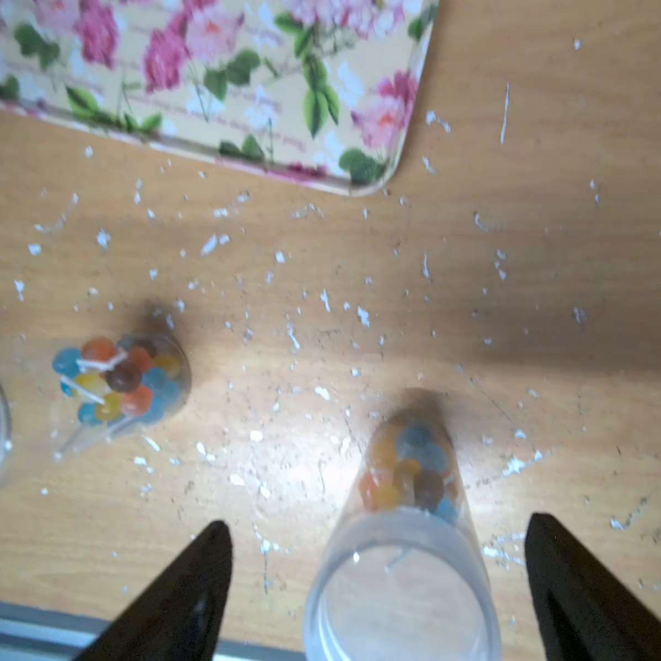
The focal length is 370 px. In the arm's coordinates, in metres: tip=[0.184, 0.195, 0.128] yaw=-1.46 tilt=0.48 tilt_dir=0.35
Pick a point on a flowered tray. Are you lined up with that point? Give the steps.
Flowered tray: at (276, 88)
Spot straight below the gripper: (400, 425)
Gap right in the picture ~ -0.076 m
Gap up in the picture ~ 0.183 m
Picture right, in the arm's axes = (cos(yaw), sin(yaw)) = (cos(-1.46), sin(-1.46)) = (0.111, -0.994)
Picture up, in the arm's axes = (-sin(yaw), cos(yaw)) = (0.994, 0.111)
Move = gap right * picture right + gap up * picture up = -0.076 * (0.111, -0.994) + 0.183 * (0.994, 0.111) = (0.173, 0.096) m
Goal = tip + move = (0.184, 0.195) + (0.173, 0.096) = (0.357, 0.291) m
Length of the move = sqrt(0.173**2 + 0.096**2) = 0.198 m
Lined up (within 0.02 m)? 0.198 >= 0.02, so no
